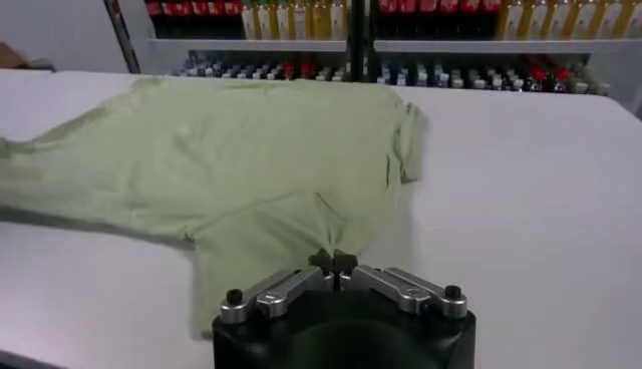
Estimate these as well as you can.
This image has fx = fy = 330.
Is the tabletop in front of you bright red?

No, the tabletop is white.

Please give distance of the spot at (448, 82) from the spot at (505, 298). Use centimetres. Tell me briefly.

As the crow flies, the spot at (448, 82) to the spot at (505, 298) is 124.9 cm.

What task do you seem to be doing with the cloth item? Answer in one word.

Folding

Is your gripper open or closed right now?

The gripper is closed, with its fingertips together.

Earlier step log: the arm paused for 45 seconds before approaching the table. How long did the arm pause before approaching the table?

45 seconds

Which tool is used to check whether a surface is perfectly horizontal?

A spirit level

